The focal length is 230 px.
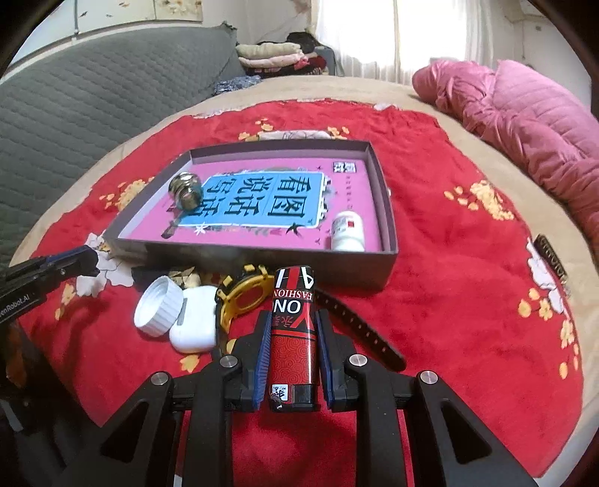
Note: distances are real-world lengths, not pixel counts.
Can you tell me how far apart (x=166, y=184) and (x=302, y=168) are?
20.6cm

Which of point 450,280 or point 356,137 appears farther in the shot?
point 356,137

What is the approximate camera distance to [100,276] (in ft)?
0.63

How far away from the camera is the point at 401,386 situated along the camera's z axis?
65mm

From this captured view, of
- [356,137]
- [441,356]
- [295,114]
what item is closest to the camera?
[441,356]

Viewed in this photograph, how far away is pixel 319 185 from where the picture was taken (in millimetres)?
267

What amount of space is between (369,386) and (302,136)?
395 mm

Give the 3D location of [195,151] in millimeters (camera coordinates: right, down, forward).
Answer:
(-173, -182, 344)

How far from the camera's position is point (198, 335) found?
147 millimetres

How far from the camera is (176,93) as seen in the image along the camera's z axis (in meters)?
0.83

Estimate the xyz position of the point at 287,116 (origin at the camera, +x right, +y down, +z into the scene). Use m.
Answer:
(-0.018, -0.323, 0.461)

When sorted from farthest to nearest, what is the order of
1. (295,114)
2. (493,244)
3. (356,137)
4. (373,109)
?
(373,109) → (295,114) → (356,137) → (493,244)

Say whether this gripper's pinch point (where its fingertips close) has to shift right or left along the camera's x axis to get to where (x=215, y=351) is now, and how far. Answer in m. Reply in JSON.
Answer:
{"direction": "left", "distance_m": 0.054}

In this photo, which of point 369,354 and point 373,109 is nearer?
point 369,354

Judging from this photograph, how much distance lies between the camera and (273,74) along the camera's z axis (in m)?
1.41

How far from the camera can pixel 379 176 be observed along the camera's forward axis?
23.3 cm

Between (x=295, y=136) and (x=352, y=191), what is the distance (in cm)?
19.1

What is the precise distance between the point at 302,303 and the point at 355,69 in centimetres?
290.2

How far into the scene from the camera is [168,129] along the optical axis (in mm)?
561

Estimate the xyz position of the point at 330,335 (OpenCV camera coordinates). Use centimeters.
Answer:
(1.4, 3.2, 9.1)

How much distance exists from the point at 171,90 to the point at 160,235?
107.8 cm

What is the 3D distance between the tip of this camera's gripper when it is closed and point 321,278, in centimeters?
5.3

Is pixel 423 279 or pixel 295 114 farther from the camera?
pixel 295 114

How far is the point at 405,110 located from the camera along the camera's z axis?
48.1cm

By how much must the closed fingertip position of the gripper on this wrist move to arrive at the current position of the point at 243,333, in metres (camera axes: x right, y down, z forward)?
(-0.039, 0.020, 0.032)

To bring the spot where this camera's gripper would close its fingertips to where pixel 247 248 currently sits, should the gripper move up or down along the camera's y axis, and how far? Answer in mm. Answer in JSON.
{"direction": "up", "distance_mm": 43}

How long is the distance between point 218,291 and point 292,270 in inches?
2.38
